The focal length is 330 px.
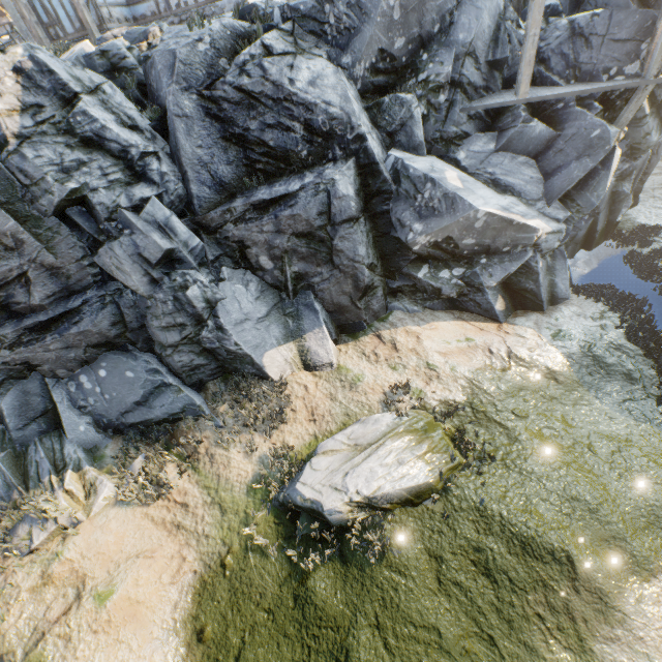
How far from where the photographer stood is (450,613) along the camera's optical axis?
19.1 feet

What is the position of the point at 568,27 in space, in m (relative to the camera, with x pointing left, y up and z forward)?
(-7.58, 9.69, 10.56)

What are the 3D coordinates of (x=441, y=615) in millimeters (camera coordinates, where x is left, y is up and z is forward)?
(-1928, -4987, 5793)

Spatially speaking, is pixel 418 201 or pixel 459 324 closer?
pixel 418 201

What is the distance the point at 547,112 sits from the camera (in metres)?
10.8

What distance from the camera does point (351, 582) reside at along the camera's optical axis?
244 inches

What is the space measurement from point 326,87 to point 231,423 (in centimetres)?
896

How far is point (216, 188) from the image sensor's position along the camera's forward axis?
8656mm

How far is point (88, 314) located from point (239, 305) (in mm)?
3551

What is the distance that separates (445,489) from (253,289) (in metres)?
6.85

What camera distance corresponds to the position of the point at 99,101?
7.73m

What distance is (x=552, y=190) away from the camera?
10875 millimetres

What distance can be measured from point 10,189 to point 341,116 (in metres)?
7.52

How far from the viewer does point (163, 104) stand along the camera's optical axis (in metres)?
8.11

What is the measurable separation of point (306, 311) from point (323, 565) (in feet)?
19.9

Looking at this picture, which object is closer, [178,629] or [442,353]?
[178,629]

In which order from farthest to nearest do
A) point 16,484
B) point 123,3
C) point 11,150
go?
point 123,3 > point 16,484 > point 11,150

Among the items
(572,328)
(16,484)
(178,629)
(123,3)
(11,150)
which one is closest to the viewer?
(178,629)

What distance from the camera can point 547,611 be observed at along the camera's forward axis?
5797mm

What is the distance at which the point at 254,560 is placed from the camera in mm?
6645

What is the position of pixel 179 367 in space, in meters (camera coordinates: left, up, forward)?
(4.00, -0.97, 8.73)

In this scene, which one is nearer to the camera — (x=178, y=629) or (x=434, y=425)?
(x=178, y=629)

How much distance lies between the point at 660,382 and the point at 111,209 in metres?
15.0
